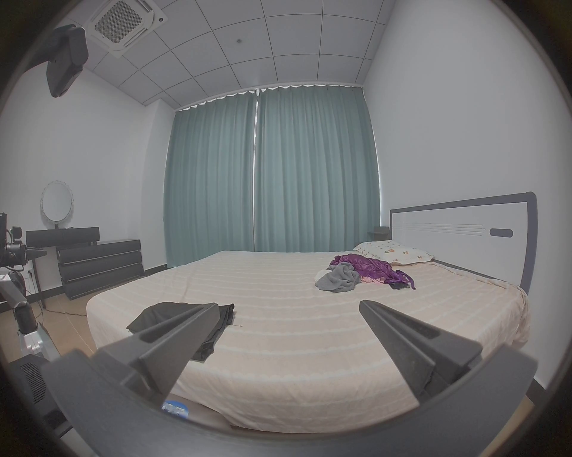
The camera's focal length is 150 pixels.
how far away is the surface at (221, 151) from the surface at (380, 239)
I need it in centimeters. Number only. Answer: 249.8
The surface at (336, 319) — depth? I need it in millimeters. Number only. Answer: 456
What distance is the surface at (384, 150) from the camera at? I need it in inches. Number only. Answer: 62.2
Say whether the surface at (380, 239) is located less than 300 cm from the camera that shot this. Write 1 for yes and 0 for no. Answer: 1
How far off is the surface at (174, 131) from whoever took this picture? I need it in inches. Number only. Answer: 83.3
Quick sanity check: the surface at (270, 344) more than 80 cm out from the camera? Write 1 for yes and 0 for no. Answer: 0
